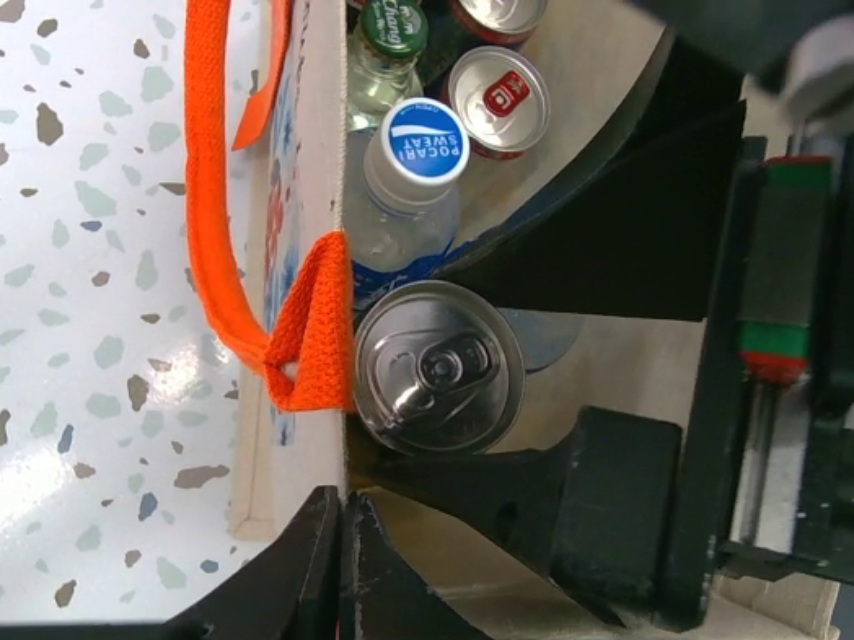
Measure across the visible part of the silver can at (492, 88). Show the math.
True size ≈ 5.2 cm
Endpoints: (469, 51), (529, 148)
Size in pixels = √((529 − 469)² + (148 − 51)²) = 114 px
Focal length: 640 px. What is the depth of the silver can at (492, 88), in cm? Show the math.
Distance = focal length × true size / size in pixels = 640 × 5.2 / 114 = 29.2 cm
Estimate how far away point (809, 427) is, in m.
0.078
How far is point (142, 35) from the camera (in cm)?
38.5
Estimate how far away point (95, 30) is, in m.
0.377
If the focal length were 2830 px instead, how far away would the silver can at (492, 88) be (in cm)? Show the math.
Distance = focal length × true size / size in pixels = 2830 × 5.2 / 114 = 129.1 cm
